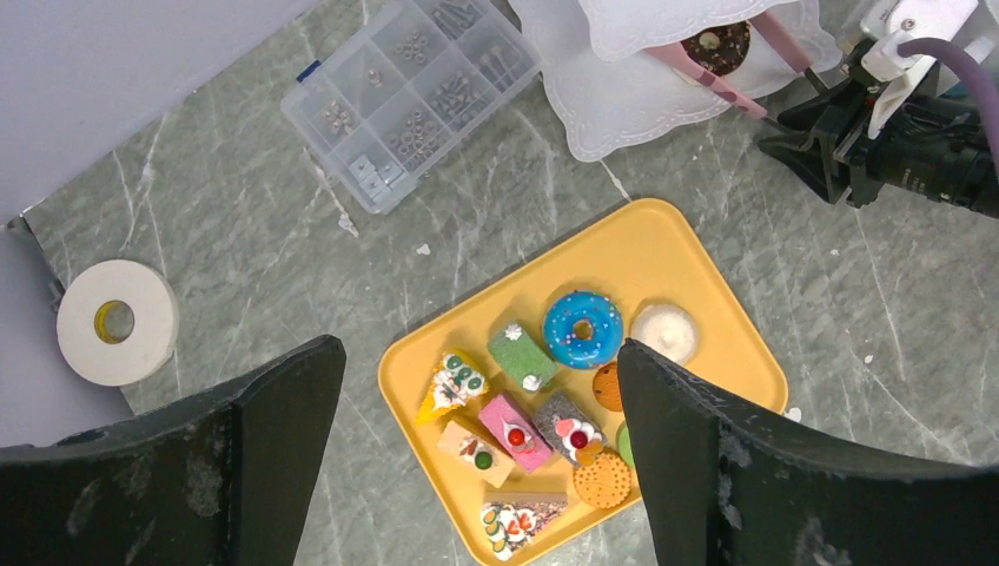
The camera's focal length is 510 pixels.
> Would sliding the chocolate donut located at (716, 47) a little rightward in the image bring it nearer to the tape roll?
no
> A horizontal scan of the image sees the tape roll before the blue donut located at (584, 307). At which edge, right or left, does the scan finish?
right
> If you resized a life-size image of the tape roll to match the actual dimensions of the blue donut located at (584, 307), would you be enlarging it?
no
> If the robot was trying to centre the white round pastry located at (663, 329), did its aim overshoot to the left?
yes
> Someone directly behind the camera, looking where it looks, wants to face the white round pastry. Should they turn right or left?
right
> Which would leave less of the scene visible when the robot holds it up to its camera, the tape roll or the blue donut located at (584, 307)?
the tape roll
